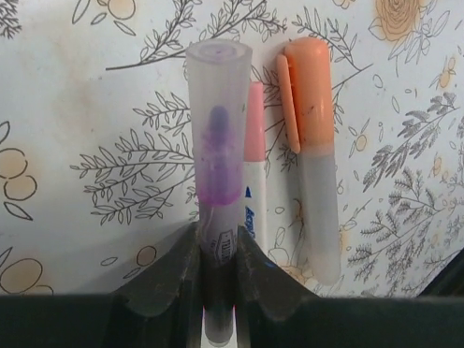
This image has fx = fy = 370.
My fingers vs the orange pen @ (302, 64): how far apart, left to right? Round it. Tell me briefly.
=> About 0.03 metres to the right, I think.
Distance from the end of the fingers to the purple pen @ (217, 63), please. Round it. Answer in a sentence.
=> The purple pen @ (217, 63) is 0.08 metres away.
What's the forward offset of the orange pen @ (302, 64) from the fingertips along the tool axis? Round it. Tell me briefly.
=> 0.04 metres forward.
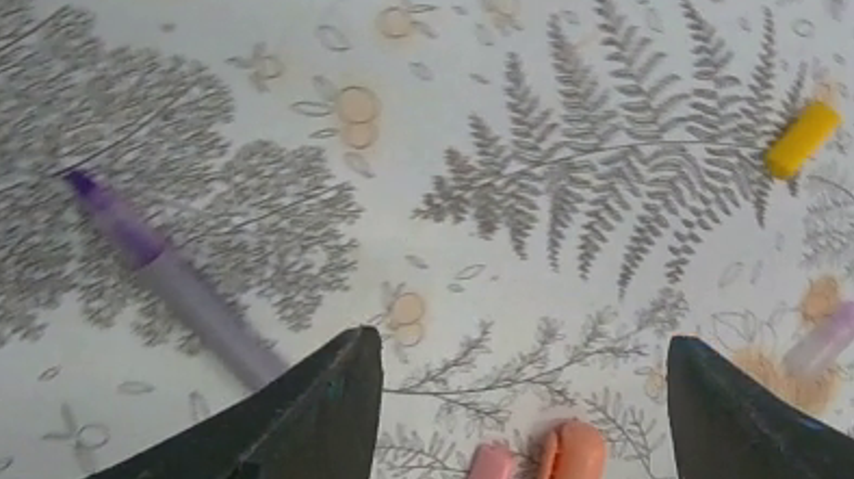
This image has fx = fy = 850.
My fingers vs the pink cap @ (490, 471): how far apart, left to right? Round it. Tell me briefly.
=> About 0.01 metres to the left, I think.
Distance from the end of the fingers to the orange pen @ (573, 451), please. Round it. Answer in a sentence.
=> The orange pen @ (573, 451) is 0.13 metres away.
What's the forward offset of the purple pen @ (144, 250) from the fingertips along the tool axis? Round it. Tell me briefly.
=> 0.05 metres forward.
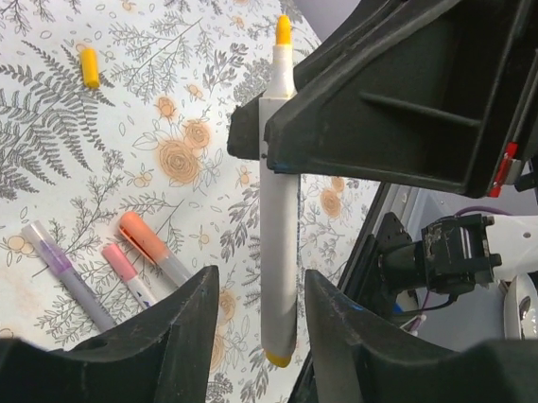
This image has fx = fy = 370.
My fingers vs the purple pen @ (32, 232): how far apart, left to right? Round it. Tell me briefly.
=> About 0.15 metres to the left, I think.
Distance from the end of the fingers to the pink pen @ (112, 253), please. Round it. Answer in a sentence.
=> The pink pen @ (112, 253) is 0.17 metres away.
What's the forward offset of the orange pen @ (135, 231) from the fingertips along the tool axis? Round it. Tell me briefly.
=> 0.10 metres forward.
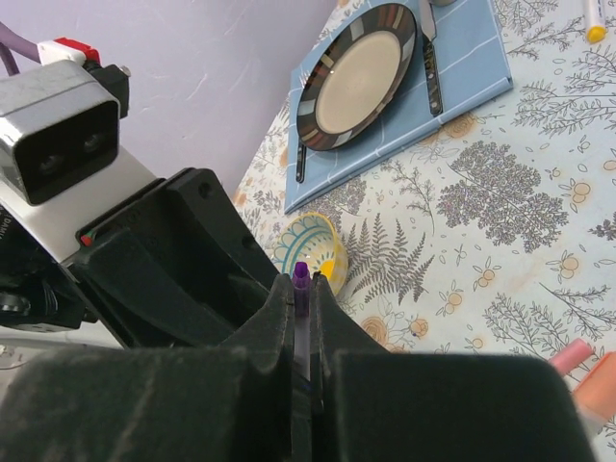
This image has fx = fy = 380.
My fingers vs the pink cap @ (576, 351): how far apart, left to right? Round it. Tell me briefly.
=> About 0.18 metres to the right, I think.
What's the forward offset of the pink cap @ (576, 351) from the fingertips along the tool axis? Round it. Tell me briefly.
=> 0.02 metres forward.
